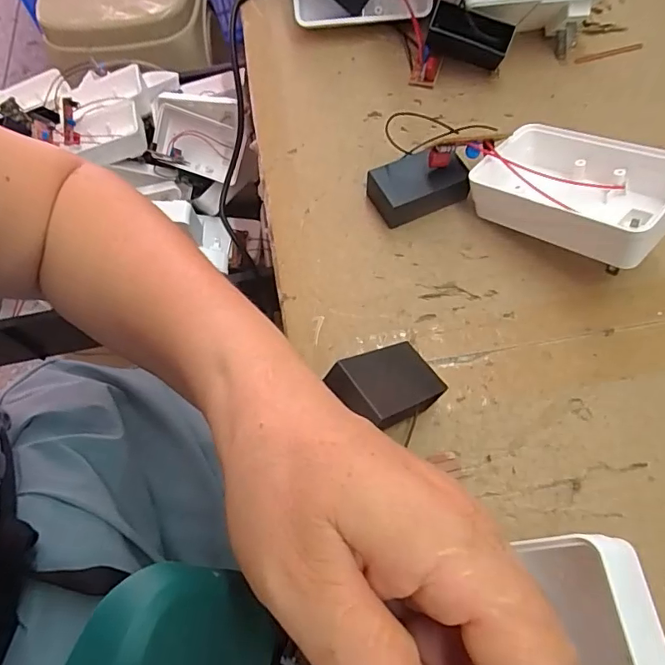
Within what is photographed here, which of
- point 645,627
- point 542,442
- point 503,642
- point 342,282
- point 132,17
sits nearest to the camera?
point 503,642

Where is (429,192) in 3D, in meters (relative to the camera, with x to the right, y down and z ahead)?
(0.050, -0.072, 0.252)

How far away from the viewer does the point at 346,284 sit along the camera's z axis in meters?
0.250

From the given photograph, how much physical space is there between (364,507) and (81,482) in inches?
10.13

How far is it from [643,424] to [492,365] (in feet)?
0.223

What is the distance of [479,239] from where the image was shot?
0.859 feet

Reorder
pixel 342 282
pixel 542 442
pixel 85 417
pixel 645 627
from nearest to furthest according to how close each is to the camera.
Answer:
1. pixel 645 627
2. pixel 542 442
3. pixel 342 282
4. pixel 85 417

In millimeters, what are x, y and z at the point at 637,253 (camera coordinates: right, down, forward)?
(130, -33, 208)

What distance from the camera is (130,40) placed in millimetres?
884

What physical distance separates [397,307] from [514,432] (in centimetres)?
7.9

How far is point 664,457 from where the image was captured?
20.9 centimetres

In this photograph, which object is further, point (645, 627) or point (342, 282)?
point (342, 282)

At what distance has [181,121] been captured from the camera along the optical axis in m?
0.504

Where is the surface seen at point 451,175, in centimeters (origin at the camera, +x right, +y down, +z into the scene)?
(6.2, -8.2, 25.7)

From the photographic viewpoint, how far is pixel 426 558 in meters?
0.115

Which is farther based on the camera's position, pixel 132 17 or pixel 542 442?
pixel 132 17

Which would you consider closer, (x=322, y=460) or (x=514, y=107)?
(x=322, y=460)

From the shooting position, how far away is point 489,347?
0.765ft

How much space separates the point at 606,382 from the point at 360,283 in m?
0.123

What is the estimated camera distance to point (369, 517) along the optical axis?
0.119 metres

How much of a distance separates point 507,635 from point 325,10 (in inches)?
13.84

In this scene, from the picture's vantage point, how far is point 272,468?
0.439 feet

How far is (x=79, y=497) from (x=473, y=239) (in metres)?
0.279
